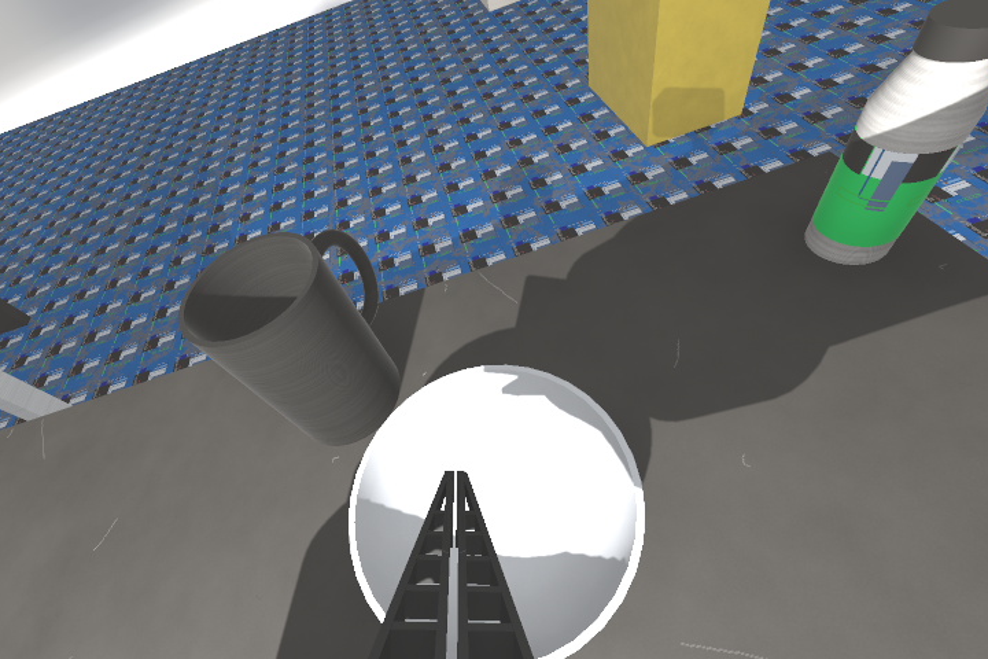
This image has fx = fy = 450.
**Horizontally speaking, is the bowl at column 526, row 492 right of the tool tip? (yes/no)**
Yes.

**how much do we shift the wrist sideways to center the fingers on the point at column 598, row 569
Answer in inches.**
2.4 in right.

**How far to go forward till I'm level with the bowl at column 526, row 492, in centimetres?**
~6.1 cm.

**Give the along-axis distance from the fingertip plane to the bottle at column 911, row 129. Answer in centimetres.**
~5.7 cm.

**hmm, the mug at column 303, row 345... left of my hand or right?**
Left.

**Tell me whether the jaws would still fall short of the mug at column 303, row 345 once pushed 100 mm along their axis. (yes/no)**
No.

